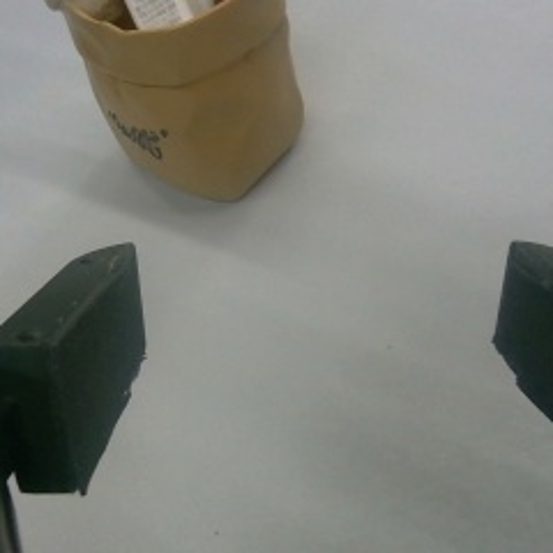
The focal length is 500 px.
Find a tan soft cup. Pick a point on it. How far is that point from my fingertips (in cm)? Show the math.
Where the fingertips would meet: pixel (324, 305), depth ≈ 11.2 cm
Tan soft cup: pixel (194, 88), depth ≈ 16.0 cm
Forward = object depth - fingertip depth = 16.0 - 11.2 = 4.8 cm
Right of the fingertips ≈ -3.8 cm
Down from the fingertips ≈ -6.7 cm
Distance = sqrt(forward^2 + right^2 + down^2) = sqrt(4.8^2 + (-3.8)^2 + (-6.7)^2) = 9.1 cm
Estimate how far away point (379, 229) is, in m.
0.188
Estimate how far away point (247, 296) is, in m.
0.181
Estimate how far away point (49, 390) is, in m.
0.067
